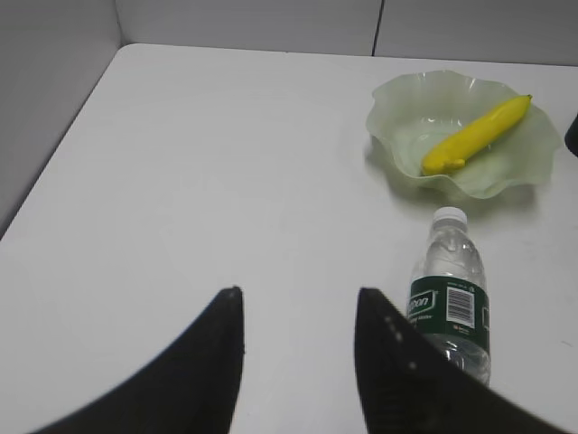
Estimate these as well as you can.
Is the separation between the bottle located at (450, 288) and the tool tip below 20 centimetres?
no

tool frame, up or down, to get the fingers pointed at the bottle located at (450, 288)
down

